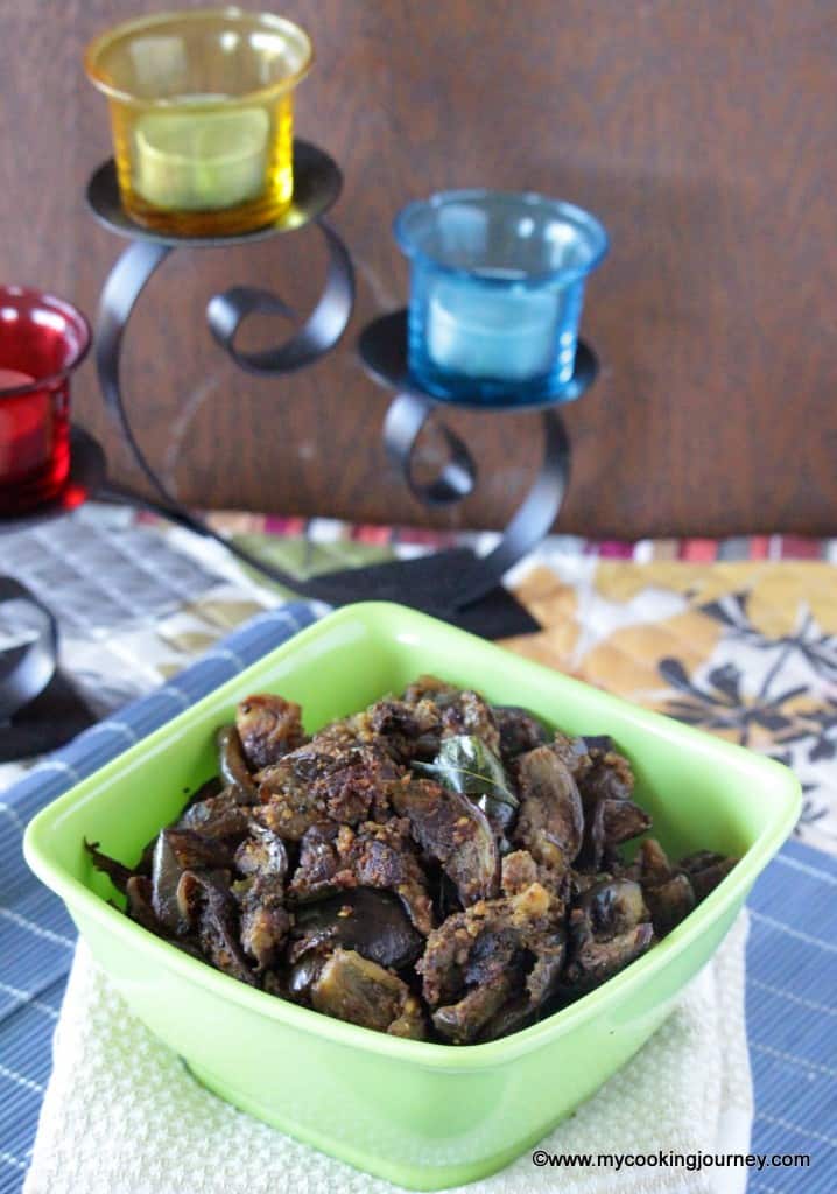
<question>depth from camera for point x=619, y=529
(in inches) Reply in plain English.</question>
<answer>The picture puts point x=619, y=529 at a depth of 36.2in.</answer>
<question>Which one's nearer, point x=357, y=967 or the yellow glass votive holder @ x=202, y=116? Reply in plain English.</question>
<answer>Looking at point x=357, y=967 and the yellow glass votive holder @ x=202, y=116, what sits nearer the lens is point x=357, y=967.</answer>
<question>I want to know how far the candle holder base plate @ x=296, y=216 is from the yellow glass votive holder @ x=202, y=116. (in inches) Reply in plain English.</question>
<answer>Going straight from the candle holder base plate @ x=296, y=216 to the yellow glass votive holder @ x=202, y=116 covers 2.0in.</answer>
<question>Compute the depth of the green bowl rim in camera coordinates. (in inches) Reply in plain English.</question>
<answer>The z-distance from the camera to the green bowl rim is 22.5in.</answer>
<question>How far is it from point x=357, y=967 over to the blue glass votive holder @ x=497, y=293? (in inches) Reply in plain English.</question>
<answer>A straight line from point x=357, y=967 to the blue glass votive holder @ x=497, y=293 would be 10.8in long.</answer>
<question>how far away is the candle holder base plate @ x=296, y=216 from the camera in this shot
(in inches) Reply in plain English.</question>
<answer>From the lens, the candle holder base plate @ x=296, y=216 is about 31.0in away.</answer>
<question>Distance from camera: which is greater, point x=280, y=929 or the blue glass votive holder @ x=497, y=293? Reply in plain English.</question>
<answer>Of point x=280, y=929 and the blue glass votive holder @ x=497, y=293, the one sitting further away is the blue glass votive holder @ x=497, y=293.</answer>
<question>Point x=715, y=695 is how far from the camera? (in inches) Reply in plain English.</question>
<answer>The picture puts point x=715, y=695 at a depth of 33.0in.</answer>
